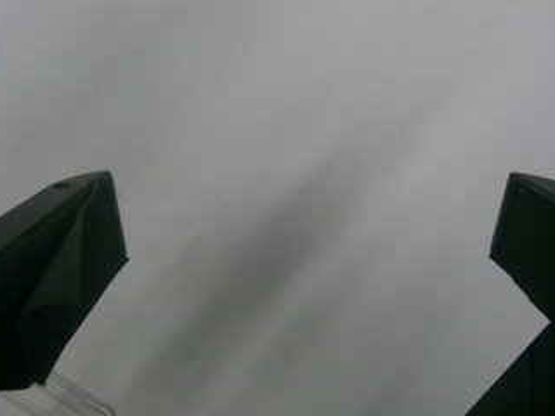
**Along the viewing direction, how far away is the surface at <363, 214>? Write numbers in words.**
fifteen centimetres

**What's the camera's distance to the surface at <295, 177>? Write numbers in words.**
fifteen centimetres

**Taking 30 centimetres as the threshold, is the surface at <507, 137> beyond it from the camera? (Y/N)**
N

